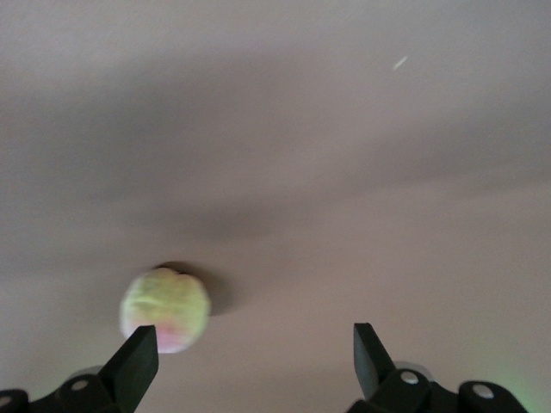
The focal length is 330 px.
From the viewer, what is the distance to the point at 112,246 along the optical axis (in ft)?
1.040

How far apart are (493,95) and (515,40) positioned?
0.117 feet

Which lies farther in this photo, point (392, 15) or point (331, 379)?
point (331, 379)

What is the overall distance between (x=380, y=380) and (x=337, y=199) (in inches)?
7.23

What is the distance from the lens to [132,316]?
0.935 ft

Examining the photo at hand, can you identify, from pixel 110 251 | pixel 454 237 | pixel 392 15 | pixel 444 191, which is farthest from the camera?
pixel 110 251

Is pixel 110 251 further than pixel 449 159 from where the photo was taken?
Yes

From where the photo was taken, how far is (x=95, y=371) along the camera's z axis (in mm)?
413

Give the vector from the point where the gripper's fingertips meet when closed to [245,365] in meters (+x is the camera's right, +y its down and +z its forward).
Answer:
(-0.027, 0.129, 0.233)

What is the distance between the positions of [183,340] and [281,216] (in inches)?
5.54

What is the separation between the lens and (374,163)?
26.5 centimetres

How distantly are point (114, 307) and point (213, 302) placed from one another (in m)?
0.111

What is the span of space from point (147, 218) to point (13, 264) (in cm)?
16.1

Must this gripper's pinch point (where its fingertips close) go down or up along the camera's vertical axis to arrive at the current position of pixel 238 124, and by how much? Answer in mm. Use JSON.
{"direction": "up", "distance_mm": 124}

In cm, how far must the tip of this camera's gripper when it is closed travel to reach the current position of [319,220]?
14.6

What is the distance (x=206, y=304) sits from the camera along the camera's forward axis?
0.322 metres

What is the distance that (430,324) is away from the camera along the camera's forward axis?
348 millimetres

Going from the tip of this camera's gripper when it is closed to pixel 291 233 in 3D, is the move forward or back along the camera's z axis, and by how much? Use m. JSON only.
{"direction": "forward", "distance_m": 0.137}

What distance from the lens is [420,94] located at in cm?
23.8

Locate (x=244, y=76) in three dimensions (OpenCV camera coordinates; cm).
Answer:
(-2.4, -9.4, 23.8)

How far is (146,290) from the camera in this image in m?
0.292

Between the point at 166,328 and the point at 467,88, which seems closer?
the point at 467,88

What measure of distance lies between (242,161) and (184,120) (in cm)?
5.4

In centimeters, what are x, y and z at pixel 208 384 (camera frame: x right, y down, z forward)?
(-8.7, 22.3, 41.9)

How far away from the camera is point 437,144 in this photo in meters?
0.255

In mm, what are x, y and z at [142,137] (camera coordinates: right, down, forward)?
(-107, -56, 264)

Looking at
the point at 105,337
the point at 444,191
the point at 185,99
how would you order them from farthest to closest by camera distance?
1. the point at 105,337
2. the point at 444,191
3. the point at 185,99
